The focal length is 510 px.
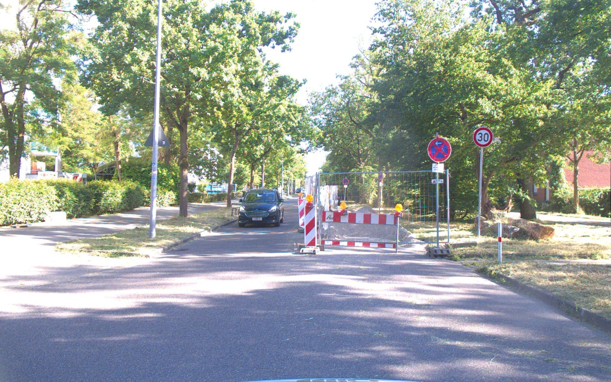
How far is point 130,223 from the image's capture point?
71.1 ft

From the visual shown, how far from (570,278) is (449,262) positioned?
3.52m

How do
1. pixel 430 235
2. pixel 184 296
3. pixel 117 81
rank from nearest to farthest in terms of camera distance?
pixel 184 296, pixel 430 235, pixel 117 81

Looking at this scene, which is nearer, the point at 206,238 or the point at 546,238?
the point at 546,238

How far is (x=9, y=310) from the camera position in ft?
22.3

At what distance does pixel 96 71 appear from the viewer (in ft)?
69.1

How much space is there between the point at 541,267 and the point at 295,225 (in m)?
14.5

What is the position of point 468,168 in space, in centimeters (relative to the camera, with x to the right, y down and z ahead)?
(777, -91, 2531)

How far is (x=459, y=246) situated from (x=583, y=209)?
29.2 metres

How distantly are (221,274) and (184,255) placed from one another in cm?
375

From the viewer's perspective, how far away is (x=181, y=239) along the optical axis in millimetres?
16105

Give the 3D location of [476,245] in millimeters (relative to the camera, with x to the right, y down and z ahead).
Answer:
(4275, 1428, 13259)

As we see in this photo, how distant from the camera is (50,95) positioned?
25961 mm

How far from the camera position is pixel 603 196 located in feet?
121

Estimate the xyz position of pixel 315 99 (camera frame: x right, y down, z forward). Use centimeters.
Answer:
(50, -913, 5547)

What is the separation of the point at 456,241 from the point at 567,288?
237 inches

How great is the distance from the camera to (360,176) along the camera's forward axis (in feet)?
190

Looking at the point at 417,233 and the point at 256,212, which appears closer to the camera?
the point at 417,233

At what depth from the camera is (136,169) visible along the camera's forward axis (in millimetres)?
35816

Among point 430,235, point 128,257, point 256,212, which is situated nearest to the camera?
point 128,257

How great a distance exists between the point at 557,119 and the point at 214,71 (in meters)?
13.5

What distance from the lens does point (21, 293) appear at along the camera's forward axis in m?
8.02

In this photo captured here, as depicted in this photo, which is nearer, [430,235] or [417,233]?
[430,235]
